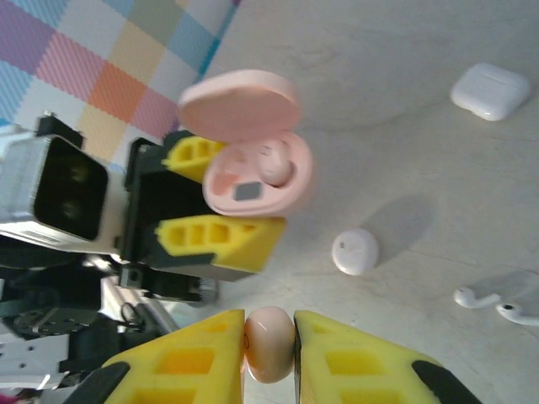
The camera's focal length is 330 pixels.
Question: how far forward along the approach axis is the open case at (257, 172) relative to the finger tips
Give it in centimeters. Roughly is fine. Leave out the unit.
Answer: 8

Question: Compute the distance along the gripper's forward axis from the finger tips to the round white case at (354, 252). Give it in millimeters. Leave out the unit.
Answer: 214

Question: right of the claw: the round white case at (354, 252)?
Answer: yes

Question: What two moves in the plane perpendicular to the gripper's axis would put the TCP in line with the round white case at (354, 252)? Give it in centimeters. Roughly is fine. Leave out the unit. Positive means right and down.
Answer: (9, 12)

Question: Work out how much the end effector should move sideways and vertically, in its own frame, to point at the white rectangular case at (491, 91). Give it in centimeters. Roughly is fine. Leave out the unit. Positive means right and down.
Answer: (20, -3)

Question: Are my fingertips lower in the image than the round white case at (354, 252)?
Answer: yes

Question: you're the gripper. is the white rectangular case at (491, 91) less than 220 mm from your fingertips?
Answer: no

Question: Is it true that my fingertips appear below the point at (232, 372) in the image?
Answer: no

